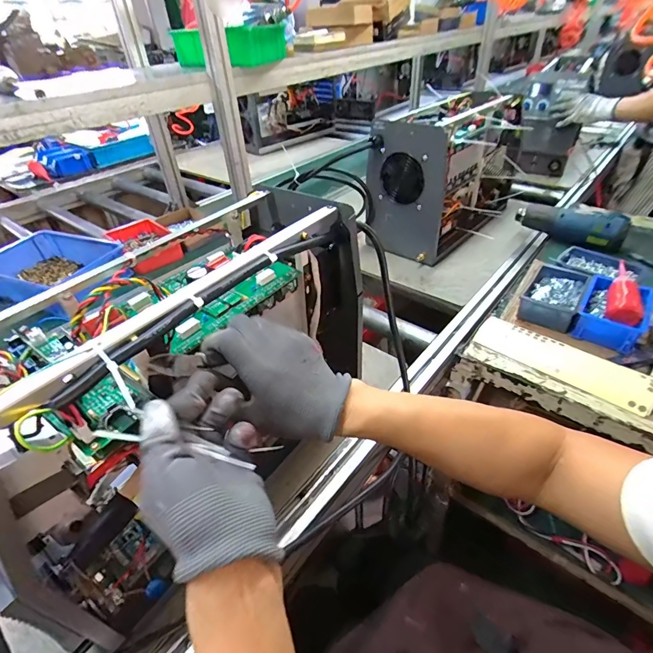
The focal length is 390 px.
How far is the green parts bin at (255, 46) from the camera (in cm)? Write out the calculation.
Edge pixels: (227, 45), (286, 45)
Real size ≈ 14.3 cm
Size in pixels = 286 - 227 = 59 px
Depth = focal length · real size / size in pixels = 390 · 14.3 / 59 = 94.5 cm
